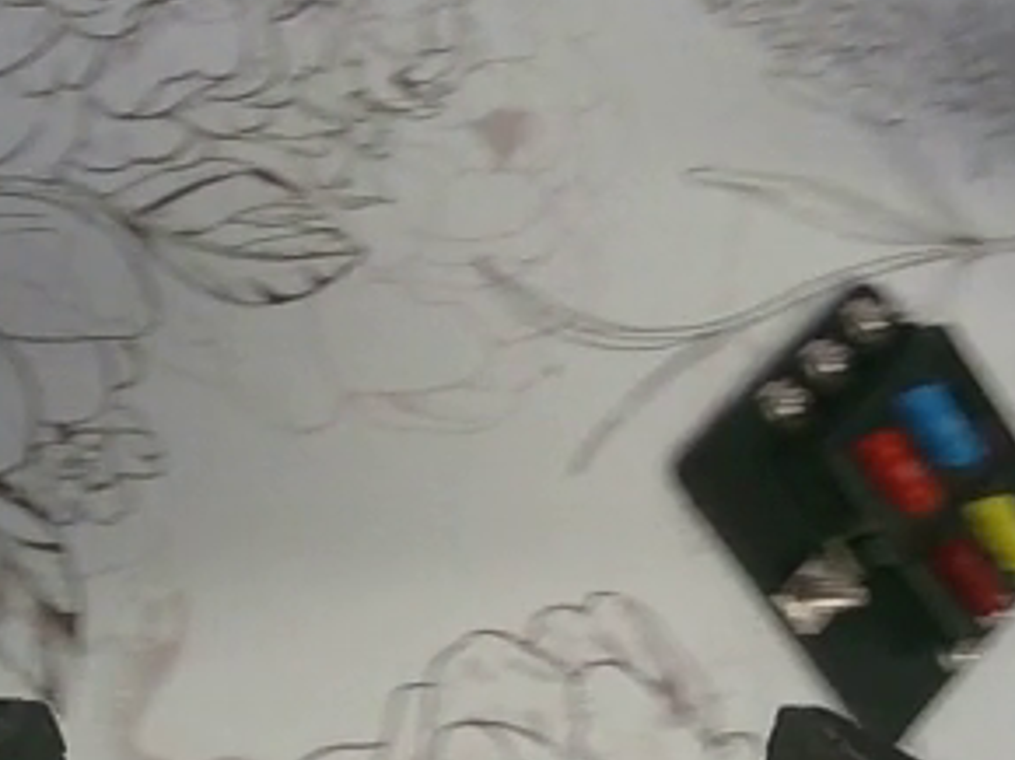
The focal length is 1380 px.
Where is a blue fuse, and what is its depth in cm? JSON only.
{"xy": [932, 418], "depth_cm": 28.9}
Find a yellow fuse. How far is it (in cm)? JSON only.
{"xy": [1002, 523], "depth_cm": 29.6}
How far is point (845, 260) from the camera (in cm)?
31.6
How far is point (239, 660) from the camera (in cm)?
26.2
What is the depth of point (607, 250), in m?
0.29
